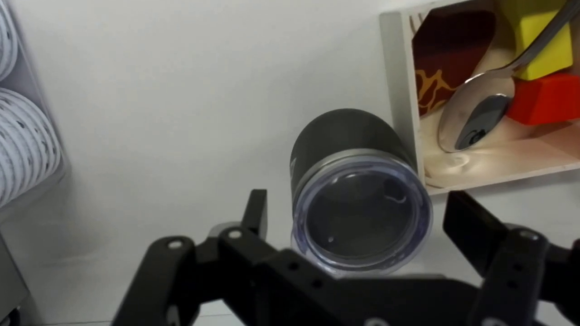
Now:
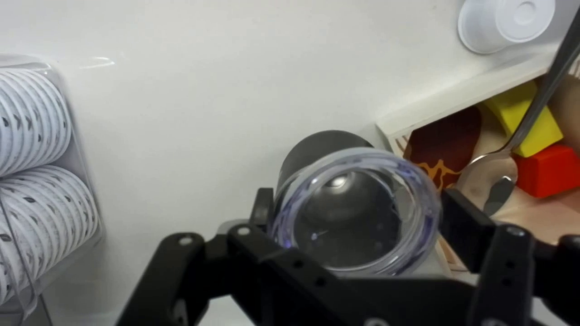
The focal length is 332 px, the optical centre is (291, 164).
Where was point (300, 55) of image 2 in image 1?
out of view
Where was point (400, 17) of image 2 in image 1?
out of view
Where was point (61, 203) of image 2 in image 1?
[13, 129]
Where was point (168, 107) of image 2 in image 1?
[136, 18]
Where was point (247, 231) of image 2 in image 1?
on the gripper
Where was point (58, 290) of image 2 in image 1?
[20, 231]
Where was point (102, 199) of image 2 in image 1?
[63, 129]
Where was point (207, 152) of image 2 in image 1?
[184, 74]
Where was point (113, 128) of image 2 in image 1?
[69, 42]
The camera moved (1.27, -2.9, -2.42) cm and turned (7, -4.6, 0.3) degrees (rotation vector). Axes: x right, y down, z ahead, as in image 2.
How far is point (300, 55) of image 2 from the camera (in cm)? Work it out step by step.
In image 1: out of view, so can't triangulate
Depth: about 28.1 cm
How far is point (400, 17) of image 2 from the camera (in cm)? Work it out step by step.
In image 1: out of view, so can't triangulate
Depth: about 26.6 cm
